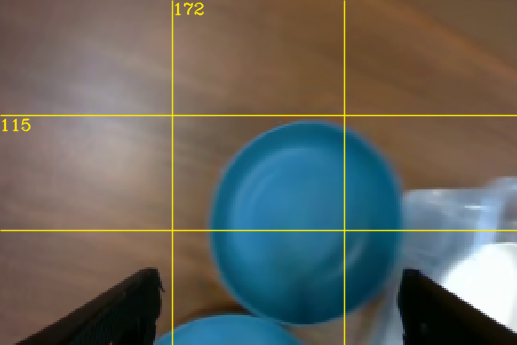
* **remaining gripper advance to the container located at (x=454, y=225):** 0.253 m
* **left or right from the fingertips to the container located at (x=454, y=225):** Right
